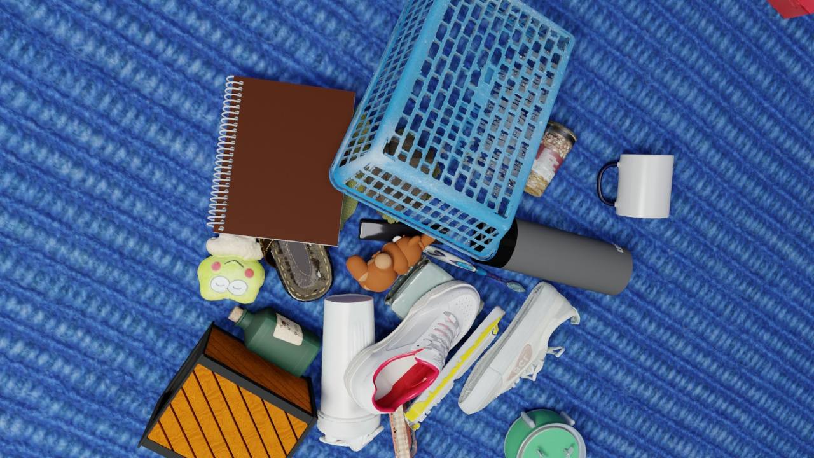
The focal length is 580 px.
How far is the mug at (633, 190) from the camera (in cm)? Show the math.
Opposite edges: (596, 186), (671, 186)
True span parallel to the image plane ≈ 12.1 cm
Apparent span = 671 - 596 = 75 px
Depth = focal length · true span / apparent span = 580 · 12.1 / 75 = 93.6 cm
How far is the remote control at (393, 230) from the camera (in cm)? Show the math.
Opposite edges: (359, 228), (423, 233)
True span parallel to the image plane ≈ 9.7 cm
Apparent span = √((423 - 359)² + (233 - 228)²) = 64 px
Depth = focal length · true span / apparent span = 580 · 9.7 / 64 = 87.9 cm
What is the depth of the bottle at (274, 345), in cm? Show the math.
Opposite edges: (231, 311), (314, 359)
True span parallel to the image plane ≈ 13.8 cm
Apparent span = √((314 - 231)² + (359 - 311)²) = 96 px
Depth = focal length · true span / apparent span = 580 · 13.8 / 96 = 83.4 cm
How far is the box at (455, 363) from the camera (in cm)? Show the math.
Opposite edges: (504, 311), (408, 423)
True span parallel to the image plane ≈ 21.9 cm
Apparent span = √((504 - 408)² + (423 - 311)²) = 148 px
Depth = focal length · true span / apparent span = 580 · 21.9 / 148 = 85.8 cm
